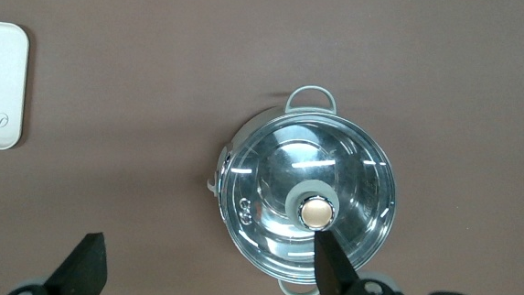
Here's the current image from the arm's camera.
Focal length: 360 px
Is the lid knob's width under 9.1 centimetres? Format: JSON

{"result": true}

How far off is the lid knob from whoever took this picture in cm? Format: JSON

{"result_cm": 43.0}

